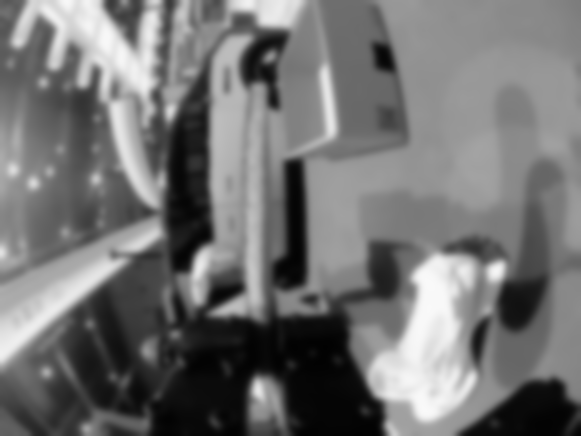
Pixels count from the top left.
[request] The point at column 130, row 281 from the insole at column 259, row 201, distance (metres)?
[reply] 7.46
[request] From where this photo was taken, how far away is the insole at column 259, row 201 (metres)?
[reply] 0.09
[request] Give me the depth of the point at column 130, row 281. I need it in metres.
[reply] 5.77
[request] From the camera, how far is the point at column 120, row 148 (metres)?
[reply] 5.32
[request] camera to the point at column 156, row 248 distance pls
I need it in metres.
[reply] 6.26
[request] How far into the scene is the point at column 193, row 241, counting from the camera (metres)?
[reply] 2.65
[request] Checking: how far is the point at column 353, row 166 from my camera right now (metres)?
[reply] 0.58
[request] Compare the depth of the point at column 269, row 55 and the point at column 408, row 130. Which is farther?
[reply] point at column 269, row 55
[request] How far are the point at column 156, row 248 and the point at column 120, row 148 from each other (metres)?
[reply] 3.02
